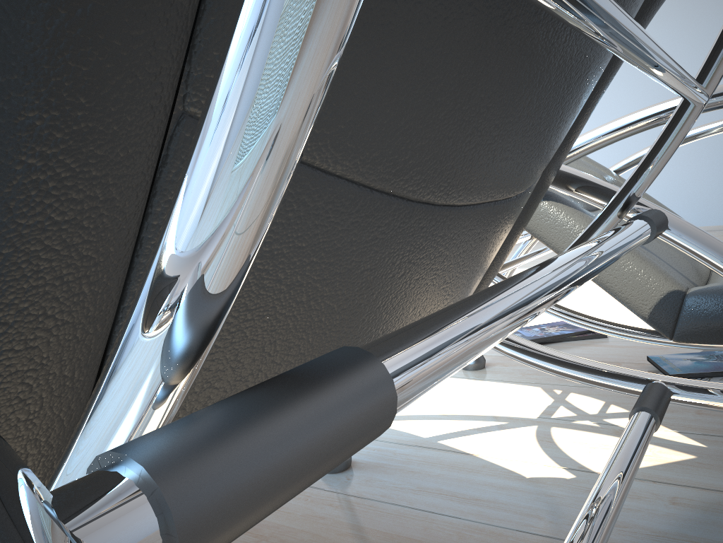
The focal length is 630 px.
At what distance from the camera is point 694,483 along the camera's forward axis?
1117 millimetres

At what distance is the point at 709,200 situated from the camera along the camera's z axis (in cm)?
513

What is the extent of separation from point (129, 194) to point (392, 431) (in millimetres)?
1355

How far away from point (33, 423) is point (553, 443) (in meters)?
1.26

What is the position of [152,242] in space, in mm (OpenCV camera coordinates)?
(-89, -12, 266)

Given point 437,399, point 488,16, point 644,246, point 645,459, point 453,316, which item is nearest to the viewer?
point 453,316

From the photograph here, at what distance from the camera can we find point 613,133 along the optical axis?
0.93 meters

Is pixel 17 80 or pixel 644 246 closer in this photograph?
pixel 17 80

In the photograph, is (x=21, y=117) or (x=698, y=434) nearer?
(x=21, y=117)

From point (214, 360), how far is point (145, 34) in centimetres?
18

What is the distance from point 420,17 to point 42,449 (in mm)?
257

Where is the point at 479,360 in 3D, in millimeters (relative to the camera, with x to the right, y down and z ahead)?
(365, 278, 1947)

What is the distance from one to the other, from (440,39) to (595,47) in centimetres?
19

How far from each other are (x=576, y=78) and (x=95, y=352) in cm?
35

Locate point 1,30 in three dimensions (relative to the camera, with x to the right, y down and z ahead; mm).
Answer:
(-100, -67, 174)

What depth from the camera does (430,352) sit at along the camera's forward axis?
22 centimetres

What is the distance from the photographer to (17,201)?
20 centimetres

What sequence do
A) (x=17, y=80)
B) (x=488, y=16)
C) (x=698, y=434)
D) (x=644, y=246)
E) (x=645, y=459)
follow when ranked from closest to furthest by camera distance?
(x=17, y=80)
(x=488, y=16)
(x=644, y=246)
(x=645, y=459)
(x=698, y=434)

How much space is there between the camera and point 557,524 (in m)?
1.04

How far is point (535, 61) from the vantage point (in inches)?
14.1

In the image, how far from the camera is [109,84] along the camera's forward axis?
0.67 ft

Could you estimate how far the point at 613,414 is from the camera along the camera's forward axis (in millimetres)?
1476

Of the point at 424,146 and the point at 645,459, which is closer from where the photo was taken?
the point at 424,146
